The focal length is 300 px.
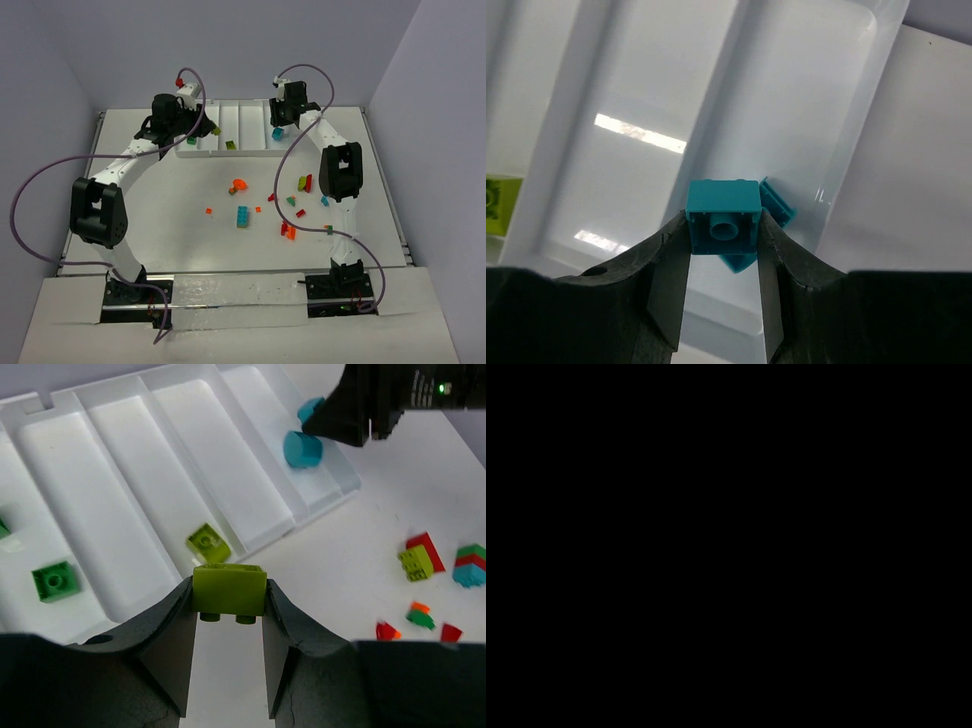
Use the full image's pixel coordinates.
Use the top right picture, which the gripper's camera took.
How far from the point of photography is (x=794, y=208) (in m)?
0.23

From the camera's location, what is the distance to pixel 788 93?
222 mm

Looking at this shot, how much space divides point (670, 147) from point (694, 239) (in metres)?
0.11

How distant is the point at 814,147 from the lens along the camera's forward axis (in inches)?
8.76

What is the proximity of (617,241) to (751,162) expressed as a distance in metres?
0.12

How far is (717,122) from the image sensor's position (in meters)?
0.23

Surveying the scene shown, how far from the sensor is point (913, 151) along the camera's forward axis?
220mm

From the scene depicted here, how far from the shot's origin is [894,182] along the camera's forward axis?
22.2 cm

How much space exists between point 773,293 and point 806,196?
5.99 inches

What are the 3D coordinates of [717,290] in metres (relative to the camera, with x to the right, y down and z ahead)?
(-0.014, 0.086, 0.233)

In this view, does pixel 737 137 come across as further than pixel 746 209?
Yes

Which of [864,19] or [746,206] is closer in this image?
[746,206]

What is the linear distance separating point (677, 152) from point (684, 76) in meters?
0.06

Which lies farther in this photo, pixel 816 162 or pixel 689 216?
pixel 816 162

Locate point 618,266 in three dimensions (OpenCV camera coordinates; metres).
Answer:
(-0.031, 0.023, 0.079)

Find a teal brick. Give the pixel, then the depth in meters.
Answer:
(723, 215), 0.128 meters

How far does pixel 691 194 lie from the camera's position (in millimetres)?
131

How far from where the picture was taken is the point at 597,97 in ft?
0.76
